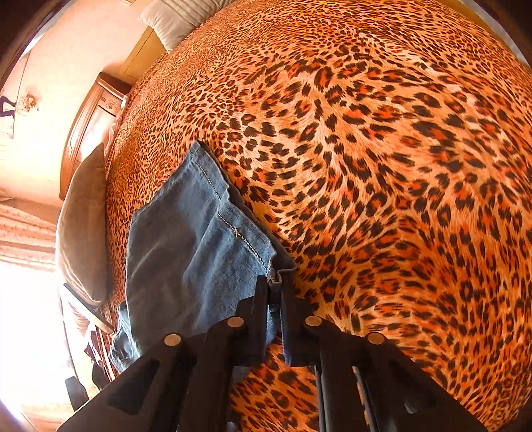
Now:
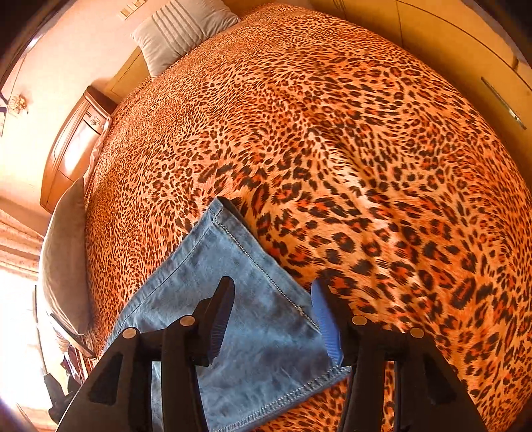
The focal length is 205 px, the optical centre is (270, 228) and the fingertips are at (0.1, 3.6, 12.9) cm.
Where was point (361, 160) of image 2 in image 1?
[415, 48]
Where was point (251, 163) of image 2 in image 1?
[305, 57]
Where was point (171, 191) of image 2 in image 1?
[209, 106]
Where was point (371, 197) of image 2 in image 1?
[437, 69]
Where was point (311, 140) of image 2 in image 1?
[362, 37]
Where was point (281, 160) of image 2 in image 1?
[338, 50]
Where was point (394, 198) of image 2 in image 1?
[456, 72]
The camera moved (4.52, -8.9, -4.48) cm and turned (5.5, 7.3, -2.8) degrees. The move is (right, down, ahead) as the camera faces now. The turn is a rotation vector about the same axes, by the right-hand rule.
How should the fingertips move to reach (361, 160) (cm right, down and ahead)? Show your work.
In image 1: (415, 48)
Lens distortion: too large to triangulate
Depth by eye ≈ 17.3 cm
Right of the camera ≈ 8.6 cm
Down from the camera ≈ -6.4 cm
From the fingertips = (right, down, depth) - fingertips = (8.6, -6.4, 17.3) - (0.1, 3.6, 12.9) = (8.5, -10.0, 4.4) cm
Between the fingers? no
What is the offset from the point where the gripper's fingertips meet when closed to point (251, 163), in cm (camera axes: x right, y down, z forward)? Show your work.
In image 1: (305, 57)
Lens distortion: too large to triangulate
Depth by eye ≈ 22.1 cm
Right of the camera ≈ -2.2 cm
Down from the camera ≈ -7.2 cm
From the fingertips = (right, down, depth) - fingertips = (-2.2, -7.2, 22.1) - (0.1, 3.6, 12.9) = (-2.3, -10.8, 9.2) cm
Between the fingers? no
